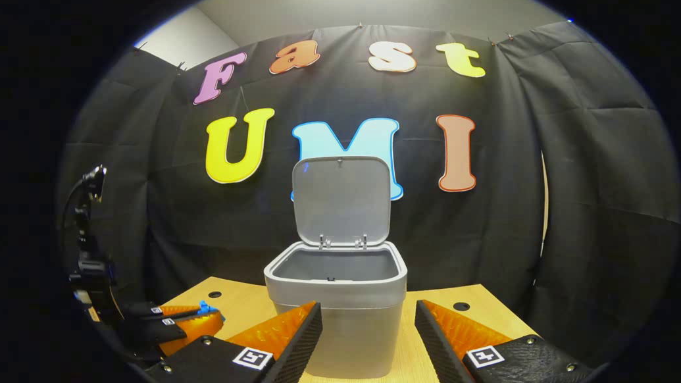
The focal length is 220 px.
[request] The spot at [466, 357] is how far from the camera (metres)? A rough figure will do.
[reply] Close to 0.05 m.
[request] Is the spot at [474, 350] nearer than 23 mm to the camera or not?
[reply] Nope
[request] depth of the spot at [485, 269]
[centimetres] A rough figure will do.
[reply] It's about 60 cm away.
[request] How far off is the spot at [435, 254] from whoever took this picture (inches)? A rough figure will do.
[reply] 25 in or so.
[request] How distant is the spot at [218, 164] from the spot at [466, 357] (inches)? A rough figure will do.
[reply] My estimate is 33 in.
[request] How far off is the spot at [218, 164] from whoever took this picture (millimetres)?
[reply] Maybe 679 mm.
